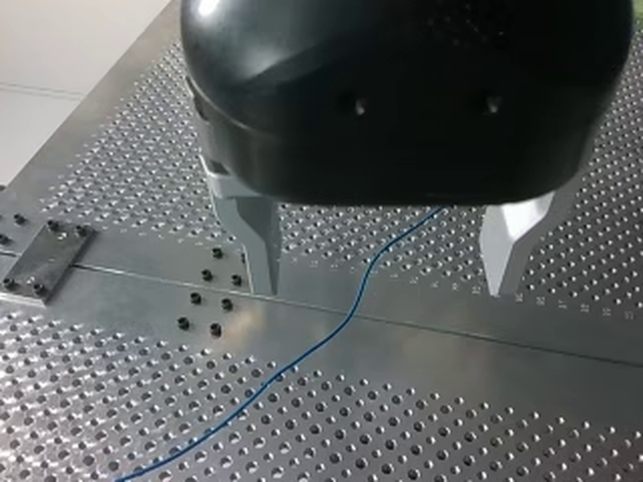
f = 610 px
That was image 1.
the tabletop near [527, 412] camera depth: 19.3 inches.
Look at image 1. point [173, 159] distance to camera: 28.2 inches.
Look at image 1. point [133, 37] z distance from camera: 71.3 inches.
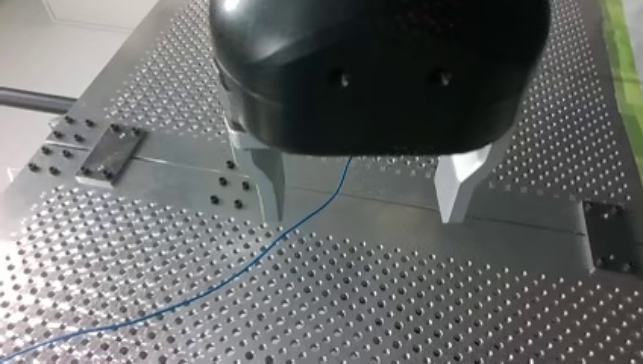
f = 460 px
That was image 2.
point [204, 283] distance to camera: 19.5 inches.
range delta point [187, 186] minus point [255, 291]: 3.4 inches.
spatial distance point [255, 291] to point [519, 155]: 15.6 inches.
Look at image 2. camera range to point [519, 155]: 24.7 inches.
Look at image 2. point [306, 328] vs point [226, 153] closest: Point [306, 328].
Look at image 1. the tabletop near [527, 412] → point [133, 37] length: 65.8 inches.
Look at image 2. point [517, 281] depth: 20.1 inches.
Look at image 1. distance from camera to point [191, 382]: 19.9 inches.
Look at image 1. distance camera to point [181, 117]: 30.6 inches.
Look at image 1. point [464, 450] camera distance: 18.3 inches.
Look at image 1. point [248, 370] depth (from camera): 20.3 inches.
